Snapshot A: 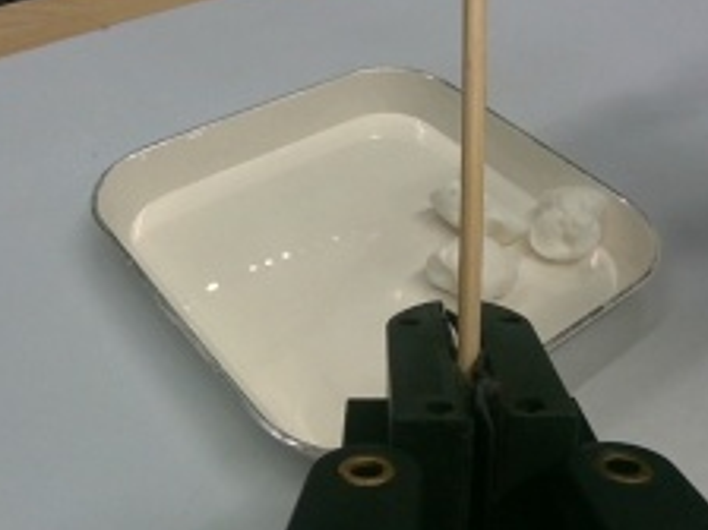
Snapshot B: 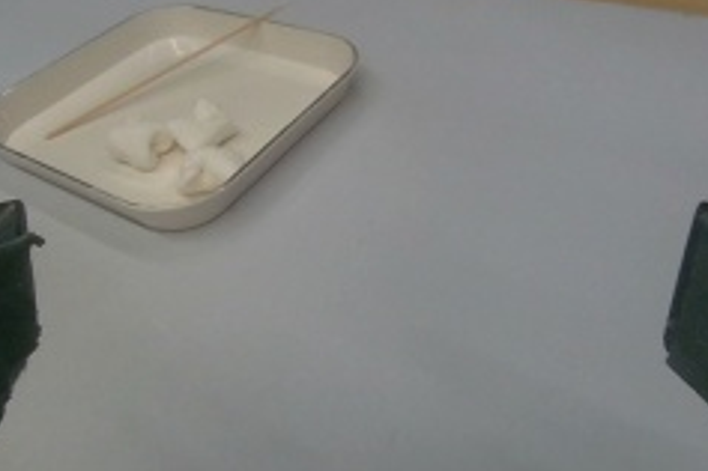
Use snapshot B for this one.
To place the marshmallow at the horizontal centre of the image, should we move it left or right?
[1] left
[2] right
[2]
